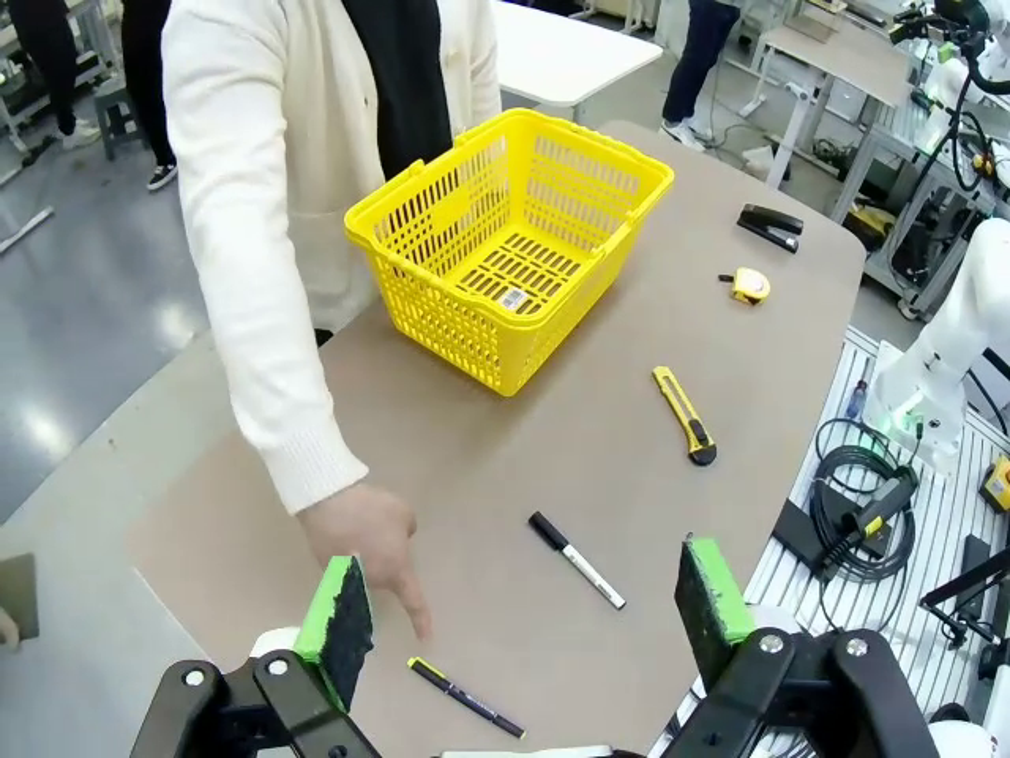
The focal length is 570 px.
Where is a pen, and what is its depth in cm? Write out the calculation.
Position in the image: (548, 532)
Edges: (532, 515), (622, 606)
Apparent span = √((622 − 532)² + (606 − 515)²) = 128 px
Real span ≈ 13.6 cm
Depth = focal length × real span ÷ apparent span = 570 × 13.6 ÷ 128 = 60.6 cm
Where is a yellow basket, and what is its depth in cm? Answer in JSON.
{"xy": [496, 243], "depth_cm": 83.9}
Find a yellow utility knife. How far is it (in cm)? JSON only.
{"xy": [699, 441], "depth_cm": 66.2}
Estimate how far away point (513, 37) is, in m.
1.411
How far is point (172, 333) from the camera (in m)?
1.853
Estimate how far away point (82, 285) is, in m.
1.981
